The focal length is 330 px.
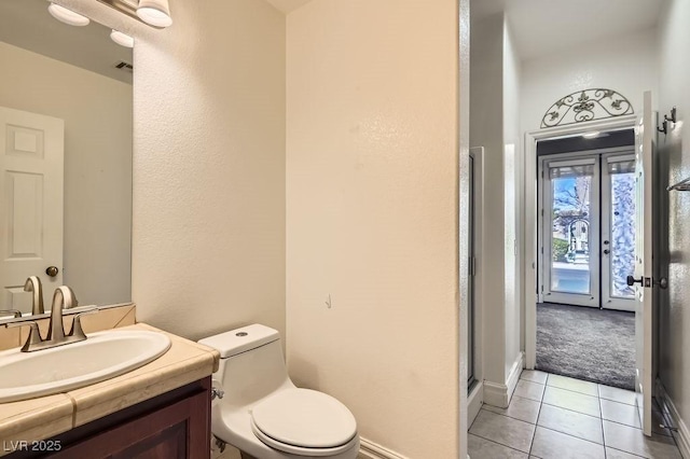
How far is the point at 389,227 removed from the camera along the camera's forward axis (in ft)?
5.35

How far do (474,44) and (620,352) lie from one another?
3.42 m

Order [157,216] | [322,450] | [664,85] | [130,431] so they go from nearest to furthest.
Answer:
1. [130,431]
2. [322,450]
3. [157,216]
4. [664,85]

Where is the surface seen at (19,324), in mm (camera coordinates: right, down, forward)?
(-1093, 321, 1103)

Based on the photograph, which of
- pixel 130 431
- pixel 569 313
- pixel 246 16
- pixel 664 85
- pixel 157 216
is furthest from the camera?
pixel 569 313

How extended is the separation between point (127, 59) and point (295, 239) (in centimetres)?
118

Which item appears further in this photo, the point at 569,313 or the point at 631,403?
the point at 569,313

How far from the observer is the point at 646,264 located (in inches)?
79.6

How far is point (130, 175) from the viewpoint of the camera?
54.9 inches

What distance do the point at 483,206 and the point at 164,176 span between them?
207 cm

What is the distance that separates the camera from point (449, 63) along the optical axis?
1.45 m

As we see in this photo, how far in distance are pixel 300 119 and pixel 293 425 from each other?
5.25 feet

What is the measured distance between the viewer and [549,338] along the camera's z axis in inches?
152

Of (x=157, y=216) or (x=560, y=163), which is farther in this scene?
(x=560, y=163)

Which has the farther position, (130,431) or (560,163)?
(560,163)

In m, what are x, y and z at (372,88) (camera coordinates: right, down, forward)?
(0.14, -0.72, 1.68)

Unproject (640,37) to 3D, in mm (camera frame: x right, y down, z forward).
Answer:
(2422, -1575, 2684)

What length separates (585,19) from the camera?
259cm

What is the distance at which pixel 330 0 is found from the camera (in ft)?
6.04

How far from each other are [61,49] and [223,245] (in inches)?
39.4

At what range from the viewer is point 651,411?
2.14 m

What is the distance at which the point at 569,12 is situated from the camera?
2500 mm

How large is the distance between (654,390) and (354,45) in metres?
3.29
